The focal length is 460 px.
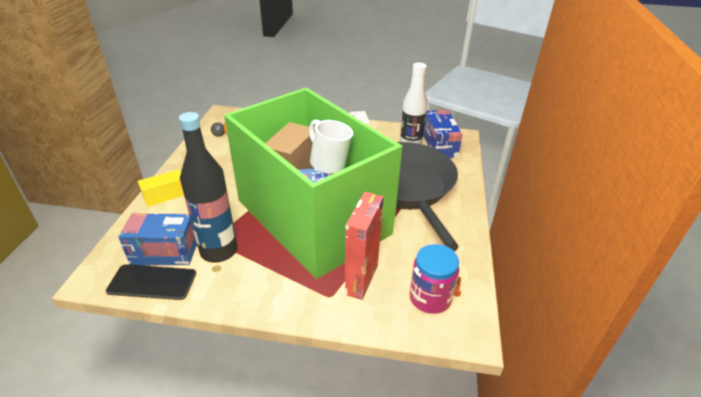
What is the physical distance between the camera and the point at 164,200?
3.442ft

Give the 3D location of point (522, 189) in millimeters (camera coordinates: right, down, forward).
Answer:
(439, -22, 1185)

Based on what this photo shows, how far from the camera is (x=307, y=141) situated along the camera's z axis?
96.5cm

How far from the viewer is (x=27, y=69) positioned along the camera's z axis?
5.487 ft

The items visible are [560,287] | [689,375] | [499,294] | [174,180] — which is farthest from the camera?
[689,375]

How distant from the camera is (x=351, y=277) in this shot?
2.676 feet

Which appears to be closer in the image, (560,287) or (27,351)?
(560,287)

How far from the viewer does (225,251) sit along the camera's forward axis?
2.952ft

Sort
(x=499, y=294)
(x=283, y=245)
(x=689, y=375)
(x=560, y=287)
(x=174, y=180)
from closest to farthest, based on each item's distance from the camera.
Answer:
(x=560, y=287) < (x=283, y=245) < (x=174, y=180) < (x=499, y=294) < (x=689, y=375)

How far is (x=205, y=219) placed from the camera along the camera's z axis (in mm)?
838

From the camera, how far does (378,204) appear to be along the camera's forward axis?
784mm

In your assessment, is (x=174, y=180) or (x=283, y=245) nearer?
(x=283, y=245)

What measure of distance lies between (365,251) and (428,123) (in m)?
0.578

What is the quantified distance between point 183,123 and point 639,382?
157.5cm

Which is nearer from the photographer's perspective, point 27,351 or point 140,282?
point 140,282

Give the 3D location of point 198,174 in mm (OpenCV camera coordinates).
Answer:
(-257, -40, 787)

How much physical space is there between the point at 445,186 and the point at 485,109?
959 mm

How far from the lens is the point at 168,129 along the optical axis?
264.8 cm

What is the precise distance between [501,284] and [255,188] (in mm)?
758

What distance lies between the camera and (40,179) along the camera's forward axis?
6.615ft

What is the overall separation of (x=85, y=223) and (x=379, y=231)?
168.9 cm

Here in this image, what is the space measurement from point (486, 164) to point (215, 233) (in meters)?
1.859

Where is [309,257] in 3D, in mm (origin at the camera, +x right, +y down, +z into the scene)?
(-76, 110, 866)
